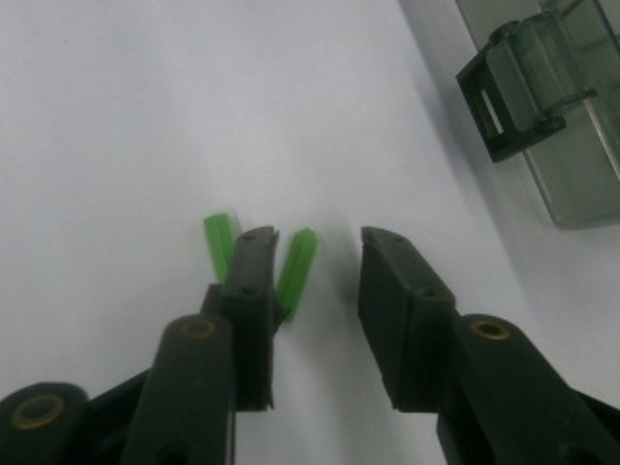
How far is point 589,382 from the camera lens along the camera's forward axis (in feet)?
0.387

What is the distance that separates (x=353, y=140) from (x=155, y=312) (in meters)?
0.073

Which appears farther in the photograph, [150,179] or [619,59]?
[150,179]

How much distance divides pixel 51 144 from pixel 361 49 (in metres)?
0.094

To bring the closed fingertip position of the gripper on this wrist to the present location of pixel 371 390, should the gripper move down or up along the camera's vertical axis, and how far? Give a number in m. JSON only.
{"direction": "down", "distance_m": 0.036}

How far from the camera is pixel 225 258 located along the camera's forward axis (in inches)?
4.38

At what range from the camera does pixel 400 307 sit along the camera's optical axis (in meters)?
0.073

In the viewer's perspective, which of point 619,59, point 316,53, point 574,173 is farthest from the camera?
point 316,53

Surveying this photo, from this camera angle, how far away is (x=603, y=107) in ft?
0.281

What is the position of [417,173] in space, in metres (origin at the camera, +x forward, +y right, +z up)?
(0.121, 0.030, 0.017)

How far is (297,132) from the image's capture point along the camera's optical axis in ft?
0.393

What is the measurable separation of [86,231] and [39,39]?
0.060 metres

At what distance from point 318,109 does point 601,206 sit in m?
0.073

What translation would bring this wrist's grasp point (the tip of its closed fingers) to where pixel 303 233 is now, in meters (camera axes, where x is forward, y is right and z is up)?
(0.003, -0.003, 0.006)

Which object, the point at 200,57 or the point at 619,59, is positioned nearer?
the point at 619,59

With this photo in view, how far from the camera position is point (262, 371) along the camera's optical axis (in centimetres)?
7.3

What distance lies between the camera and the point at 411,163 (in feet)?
0.396

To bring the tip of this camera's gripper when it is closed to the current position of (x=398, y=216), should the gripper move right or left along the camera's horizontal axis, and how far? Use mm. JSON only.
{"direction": "right", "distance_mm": 24}

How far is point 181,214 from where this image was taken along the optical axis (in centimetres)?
11.6

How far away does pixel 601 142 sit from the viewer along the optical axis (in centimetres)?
8.9

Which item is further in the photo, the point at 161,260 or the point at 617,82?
the point at 161,260

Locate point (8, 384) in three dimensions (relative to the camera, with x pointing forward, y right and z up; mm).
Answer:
(108, -82, -42)

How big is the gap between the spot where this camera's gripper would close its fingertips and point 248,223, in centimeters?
2.0

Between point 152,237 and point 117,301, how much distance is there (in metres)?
0.020

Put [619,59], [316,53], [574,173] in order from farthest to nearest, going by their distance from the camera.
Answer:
[316,53] > [574,173] > [619,59]

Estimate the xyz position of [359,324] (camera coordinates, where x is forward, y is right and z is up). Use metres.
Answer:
(0.115, 0.013, -0.025)

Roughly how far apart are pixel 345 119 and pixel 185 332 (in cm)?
7.9
